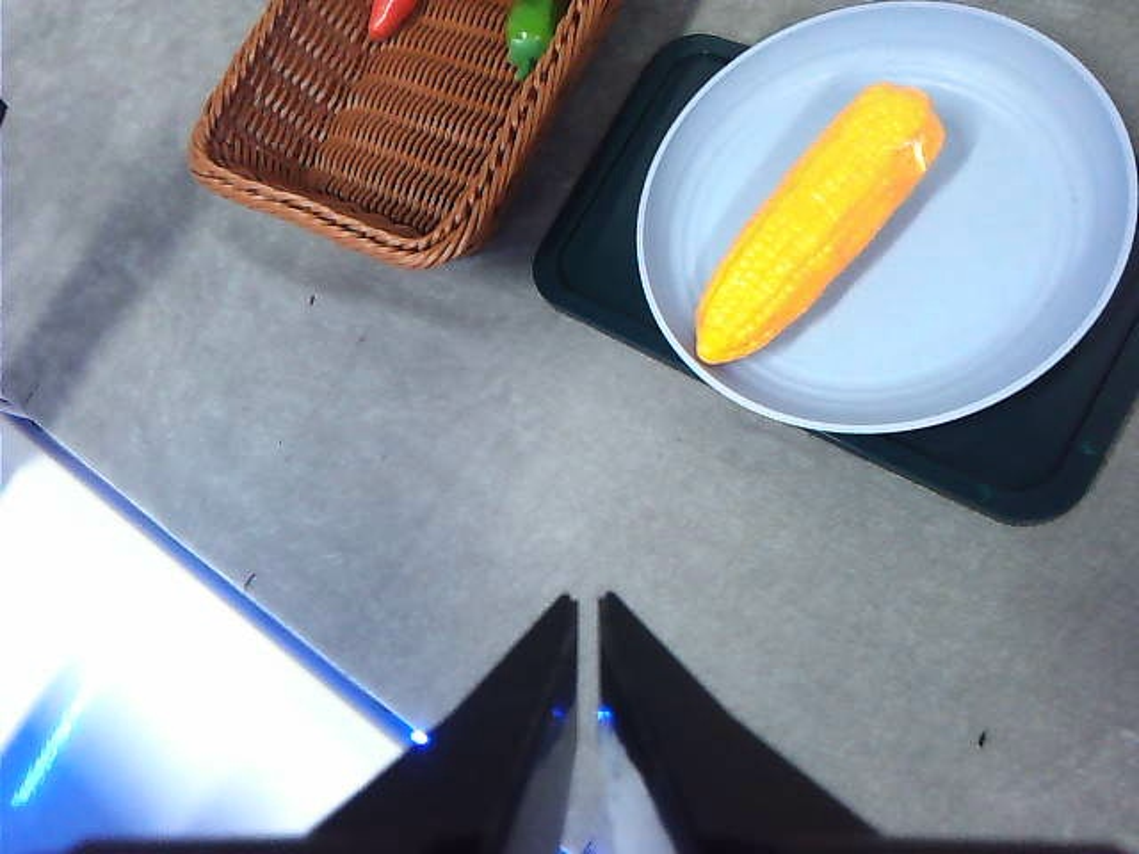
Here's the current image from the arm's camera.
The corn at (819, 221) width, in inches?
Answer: The width across the corn at (819, 221) works out to 1.7 inches.
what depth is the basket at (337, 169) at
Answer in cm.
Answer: The distance from the camera to the basket at (337, 169) is 47.0 centimeters.
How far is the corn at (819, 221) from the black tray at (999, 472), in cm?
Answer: Measured in 3D, the distance from the corn at (819, 221) to the black tray at (999, 472) is 12.3 centimeters.
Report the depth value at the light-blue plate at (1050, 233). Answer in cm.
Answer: The depth of the light-blue plate at (1050, 233) is 33.5 centimeters.
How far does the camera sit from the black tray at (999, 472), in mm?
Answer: The range from the camera to the black tray at (999, 472) is 321 millimeters.
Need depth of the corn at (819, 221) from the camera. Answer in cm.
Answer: The corn at (819, 221) lies at roughly 32.7 centimeters from the camera.
